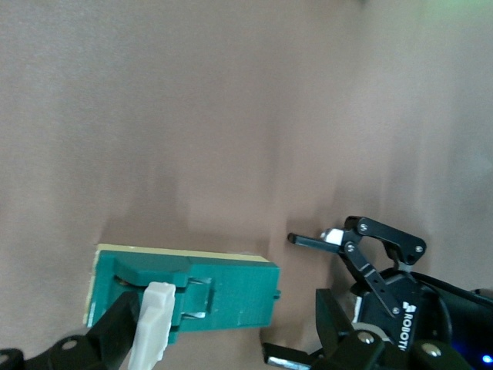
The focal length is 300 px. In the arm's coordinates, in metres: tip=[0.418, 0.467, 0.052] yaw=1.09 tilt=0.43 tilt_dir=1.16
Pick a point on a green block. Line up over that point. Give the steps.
Green block: pixel (224, 296)
Where the gripper would land: (216, 281)
Offset right in the image ≈ 0.006 m
Offset up in the image ≈ -0.011 m
Image right, in the arm's axes = (cos(yaw), sin(yaw)) = (cos(1.09), sin(1.09)) = (0.462, 0.887)
Image up, in the arm's axes = (-sin(yaw), cos(yaw)) = (-0.887, 0.462)
Move = offset right × image right + offset up × image up = 0.006 × (0.462, 0.887) + (-0.011) × (-0.887, 0.462) = (0.013, 0.000) m
Goal = tip + move = (0.418, 0.467) + (0.013, 0.000) = (0.431, 0.467) m
Distance to move = √(0.013² + 0.000²) = 0.013 m
Lined up to begin with (within 0.02 m)? 0.013 < 0.02, so yes
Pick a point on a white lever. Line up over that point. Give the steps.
White lever: pixel (152, 324)
Where the gripper would land: (216, 281)
Offset right in the image ≈ -0.043 m
Offset up in the image ≈ 0.003 m
Image right, in the arm's axes = (cos(yaw), sin(yaw)) = (cos(1.09), sin(1.09)) = (0.462, 0.887)
Image up, in the arm's axes = (-sin(yaw), cos(yaw)) = (-0.887, 0.462)
Move = offset right × image right + offset up × image up = -0.043 × (0.462, 0.887) + 0.003 × (-0.887, 0.462) = (-0.023, -0.037) m
Goal = tip + move = (0.418, 0.467) + (-0.023, -0.037) = (0.395, 0.430) m
Distance to move = √((-0.023)² + (-0.037)²) = 0.044 m
Lined up to begin with (within 0.02 m)? 0.044 ≥ 0.02, so no
